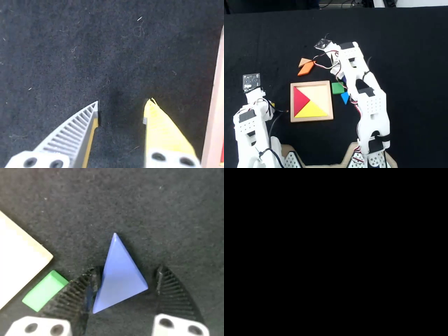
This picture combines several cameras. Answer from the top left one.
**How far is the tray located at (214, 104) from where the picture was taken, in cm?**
It's 12.9 cm away.

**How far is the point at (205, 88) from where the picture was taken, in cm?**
13.2 cm or so.

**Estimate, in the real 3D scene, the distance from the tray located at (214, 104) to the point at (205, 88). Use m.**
I get 0.014 m.

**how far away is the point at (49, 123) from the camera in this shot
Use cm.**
Somewhere near 15.0 cm.

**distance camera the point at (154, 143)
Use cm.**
Around 8.5 cm.

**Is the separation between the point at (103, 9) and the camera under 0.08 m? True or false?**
False

